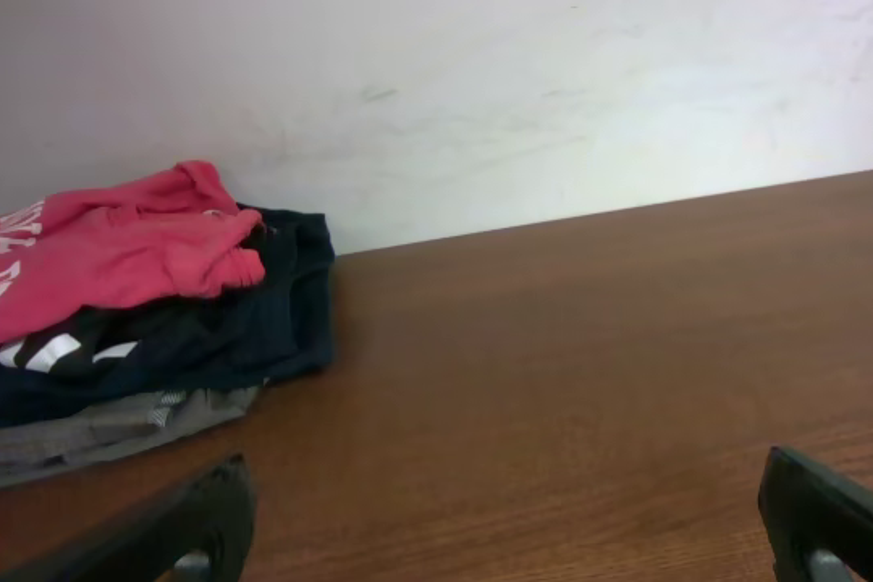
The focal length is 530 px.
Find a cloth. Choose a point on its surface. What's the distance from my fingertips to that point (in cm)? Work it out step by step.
Where the fingertips would meet: pixel (506, 478), depth ≈ 9.5 cm
Cloth: pixel (115, 429), depth ≈ 34.8 cm
Forward = object depth − fingertip depth = 34.8 − 9.5 = 25.3 cm
Right of the fingertips ≈ -26.4 cm
Down from the fingertips ≈ 5.8 cm
Distance = √(forward² + right² + down²) = √(25.3² + (-26.4)² + 5.8²) = 37.0 cm
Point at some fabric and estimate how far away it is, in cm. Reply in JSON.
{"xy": [244, 338], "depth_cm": 37.4}
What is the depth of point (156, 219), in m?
0.46
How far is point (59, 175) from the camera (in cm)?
54.0
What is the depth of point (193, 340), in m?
0.35
